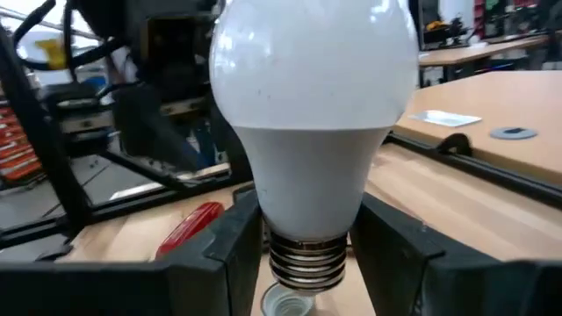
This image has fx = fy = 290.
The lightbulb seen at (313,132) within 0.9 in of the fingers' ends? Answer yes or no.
No.
